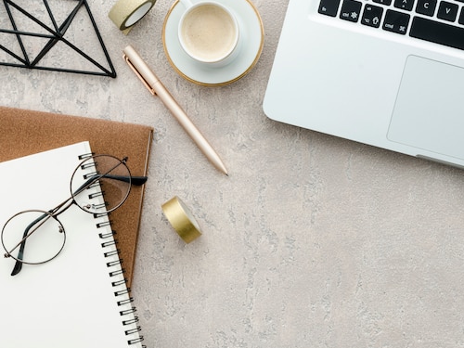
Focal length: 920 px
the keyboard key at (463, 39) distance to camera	30.5 inches
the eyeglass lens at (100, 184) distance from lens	31.9 inches
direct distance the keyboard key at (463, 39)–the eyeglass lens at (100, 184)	13.3 inches
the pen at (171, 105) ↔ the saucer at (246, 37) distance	3.5 inches
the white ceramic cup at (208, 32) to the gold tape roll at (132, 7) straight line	2.7 inches
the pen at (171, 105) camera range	31.9 inches
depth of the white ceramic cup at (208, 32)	31.5 inches
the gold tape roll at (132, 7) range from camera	31.1 inches
